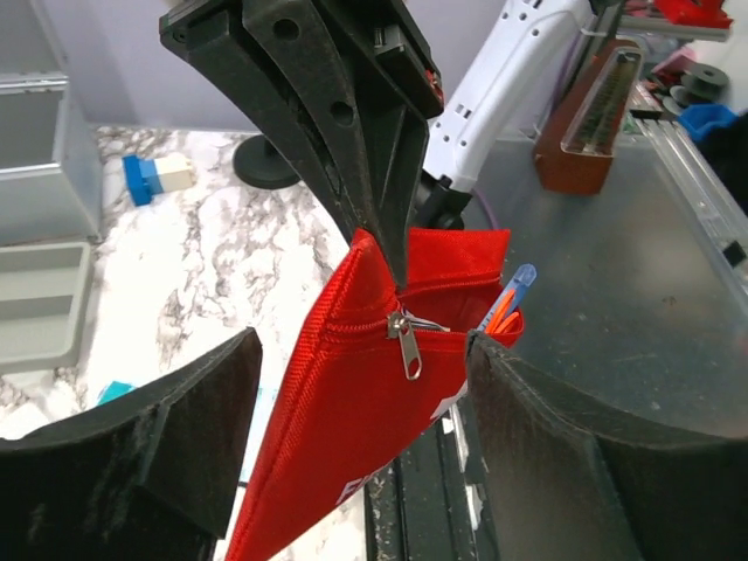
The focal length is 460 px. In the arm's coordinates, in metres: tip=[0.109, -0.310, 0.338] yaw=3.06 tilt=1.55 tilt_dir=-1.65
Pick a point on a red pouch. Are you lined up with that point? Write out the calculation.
Red pouch: at (354, 406)
Where the gripper would land if it went straight down: (357, 343)
Offset right in the image ≈ 0.000 m
Offset up in the image ≈ -0.013 m
Image right, in the arm's axes = (cos(yaw), sin(yaw)) = (cos(3.06), sin(3.06)) = (-0.997, 0.082)
Image up, in the arm's axes = (-sin(yaw), cos(yaw)) = (-0.082, -0.997)
Move = offset right × image right + offset up × image up = 0.000 × (-0.997, 0.082) + (-0.013) × (-0.082, -0.997) = (0.001, 0.013) m
Goal = tip + move = (0.109, -0.310) + (0.001, 0.013) = (0.110, -0.297) m
Length of the move = √(0.001² + 0.013²) = 0.013 m
Lined up (within 0.02 m)? 0.013 < 0.02, so yes
